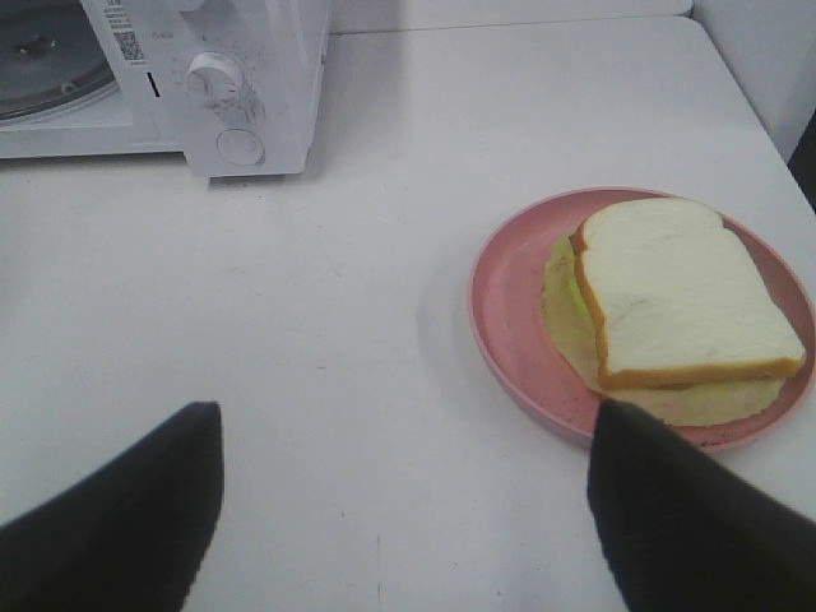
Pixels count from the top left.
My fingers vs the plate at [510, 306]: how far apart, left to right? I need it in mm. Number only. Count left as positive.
-76
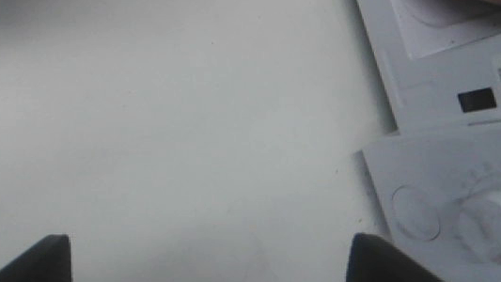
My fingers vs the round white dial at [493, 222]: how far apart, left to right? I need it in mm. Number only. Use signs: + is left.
-134
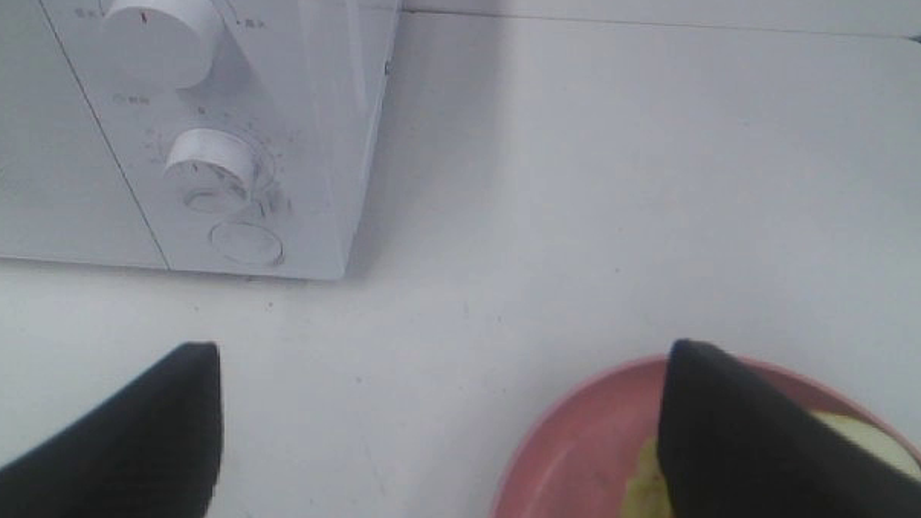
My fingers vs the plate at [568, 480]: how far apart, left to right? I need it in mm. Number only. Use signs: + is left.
-61
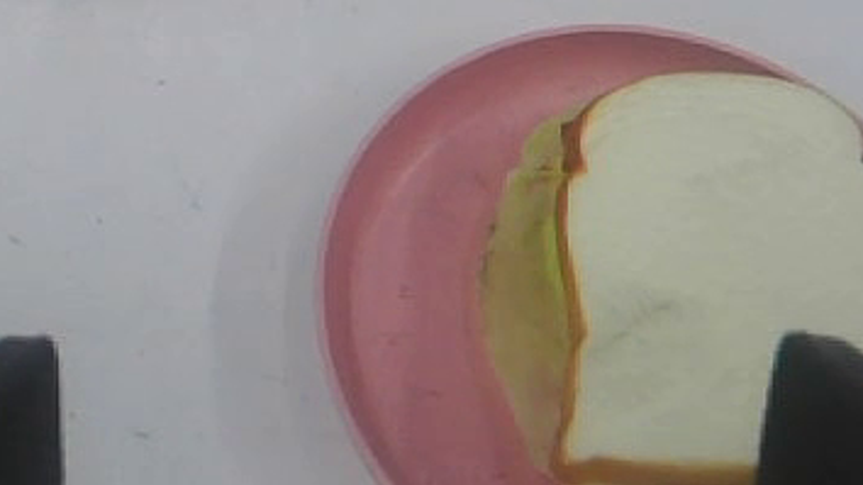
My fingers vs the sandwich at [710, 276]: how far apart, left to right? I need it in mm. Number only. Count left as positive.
-92
